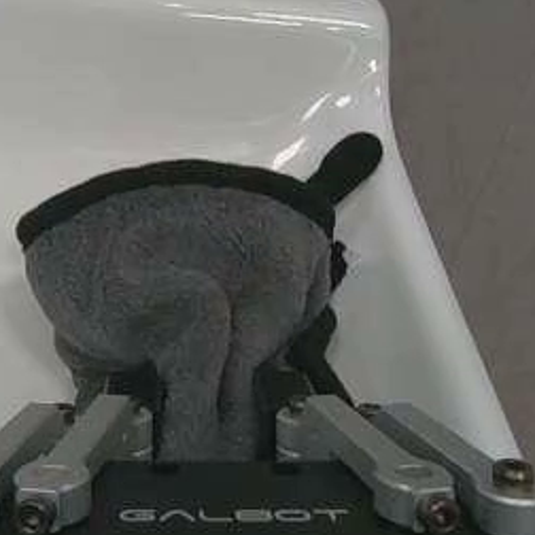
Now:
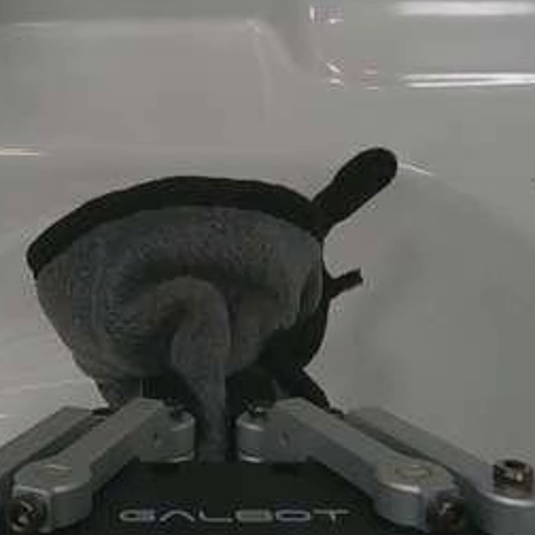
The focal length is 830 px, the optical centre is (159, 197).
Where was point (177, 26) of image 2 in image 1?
out of view
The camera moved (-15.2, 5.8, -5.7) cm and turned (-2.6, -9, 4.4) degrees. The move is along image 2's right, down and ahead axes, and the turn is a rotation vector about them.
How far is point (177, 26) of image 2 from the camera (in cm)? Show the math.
Same point in image 1: out of view, so can't triangulate
Depth ~ 38.6 cm
